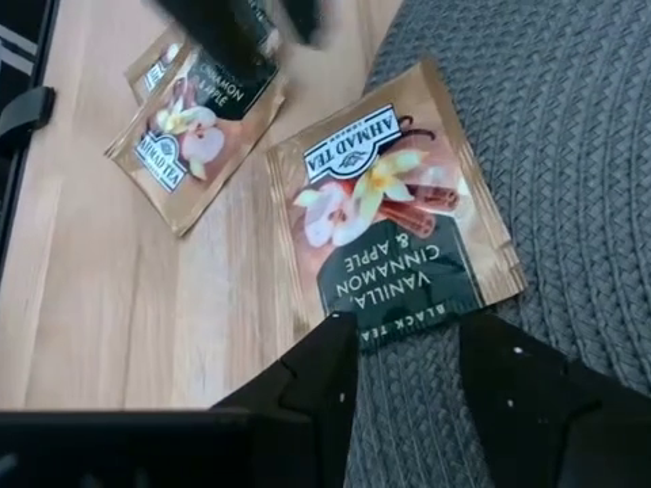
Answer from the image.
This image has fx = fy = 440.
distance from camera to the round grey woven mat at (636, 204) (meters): 0.094
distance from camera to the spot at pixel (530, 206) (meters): 0.108
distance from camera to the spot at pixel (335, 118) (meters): 0.144
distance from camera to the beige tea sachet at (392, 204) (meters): 0.125
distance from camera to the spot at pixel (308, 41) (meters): 0.120
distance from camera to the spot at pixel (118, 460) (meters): 0.037
